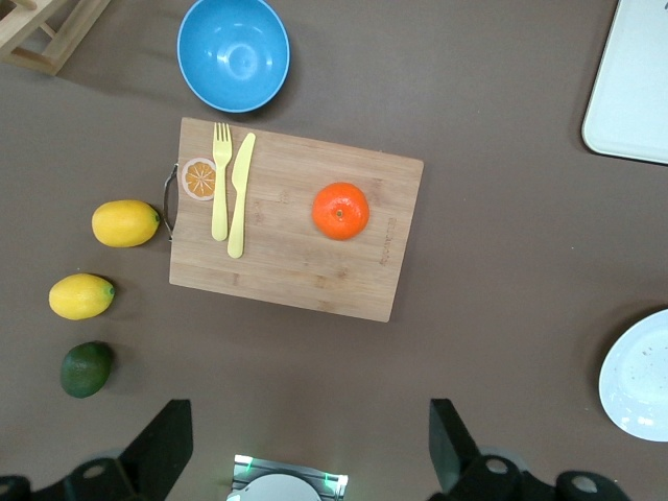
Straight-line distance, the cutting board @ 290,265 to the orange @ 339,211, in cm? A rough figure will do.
around 12 centimetres
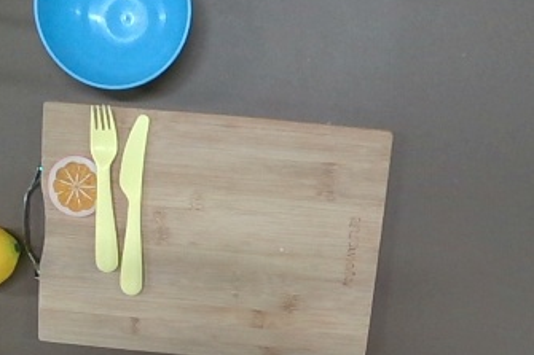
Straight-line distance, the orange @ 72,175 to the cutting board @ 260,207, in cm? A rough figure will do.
around 18 centimetres
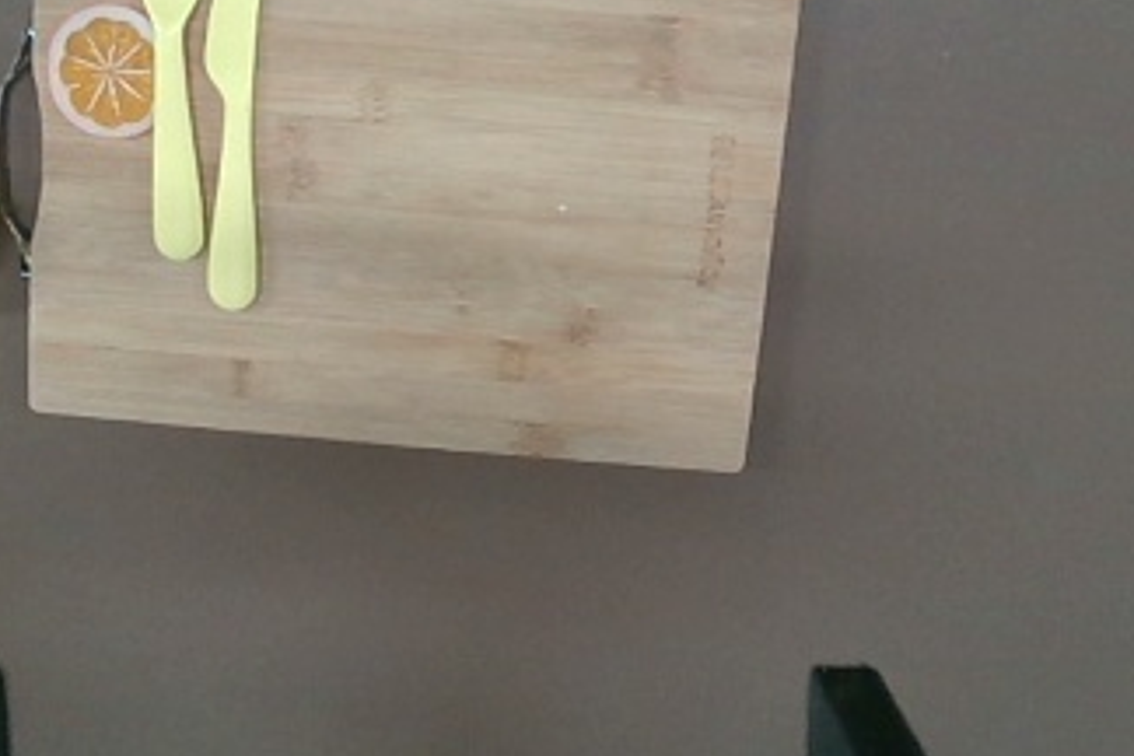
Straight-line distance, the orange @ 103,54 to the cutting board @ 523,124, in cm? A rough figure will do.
around 18 centimetres
